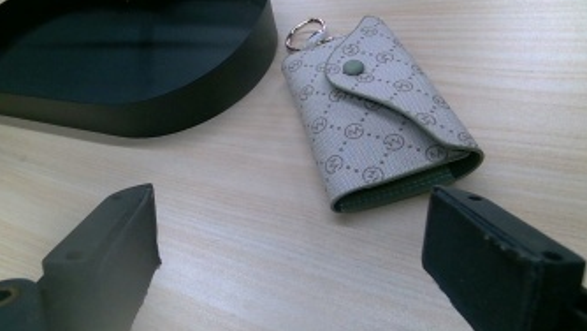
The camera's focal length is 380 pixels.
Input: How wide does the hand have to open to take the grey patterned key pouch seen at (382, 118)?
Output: The width of the grey patterned key pouch seen at (382, 118) is 61mm.
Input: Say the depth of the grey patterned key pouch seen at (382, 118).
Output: Looking through the camera, the grey patterned key pouch seen at (382, 118) is about 171mm away.
